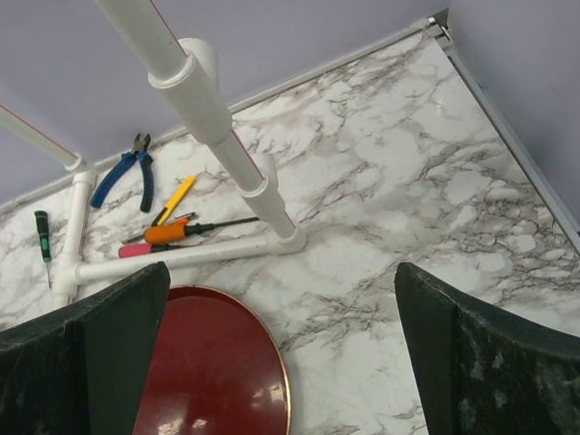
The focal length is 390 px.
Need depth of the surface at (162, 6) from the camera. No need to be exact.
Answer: Close to 51 cm.
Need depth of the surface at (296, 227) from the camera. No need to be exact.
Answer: Close to 49 cm.
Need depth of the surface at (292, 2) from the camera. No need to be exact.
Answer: Close to 55 cm.
